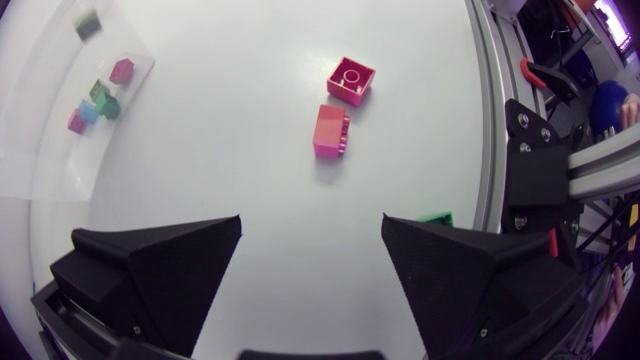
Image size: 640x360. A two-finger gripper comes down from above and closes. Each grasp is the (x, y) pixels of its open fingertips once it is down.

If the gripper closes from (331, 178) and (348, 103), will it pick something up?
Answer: Yes

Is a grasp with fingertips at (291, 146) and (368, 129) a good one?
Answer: Yes

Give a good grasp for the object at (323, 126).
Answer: [[304, 132], [360, 142]]

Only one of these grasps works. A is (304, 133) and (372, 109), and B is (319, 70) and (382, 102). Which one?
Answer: B

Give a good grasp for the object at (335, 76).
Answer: [[323, 73], [377, 99]]

